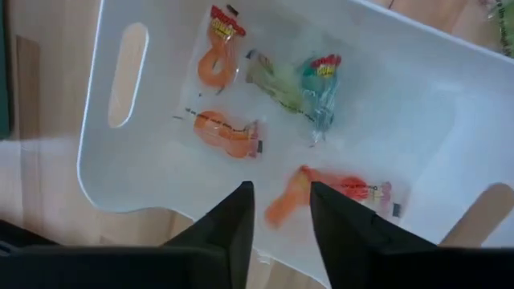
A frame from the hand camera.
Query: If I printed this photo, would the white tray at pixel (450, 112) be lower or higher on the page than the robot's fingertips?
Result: higher
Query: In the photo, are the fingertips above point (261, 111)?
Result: no
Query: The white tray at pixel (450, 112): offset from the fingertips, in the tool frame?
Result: 0.109 m to the right, 0.020 m up and 0.063 m forward
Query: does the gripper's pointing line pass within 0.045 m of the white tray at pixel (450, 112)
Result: no
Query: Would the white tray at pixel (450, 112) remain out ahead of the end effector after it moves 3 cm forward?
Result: yes
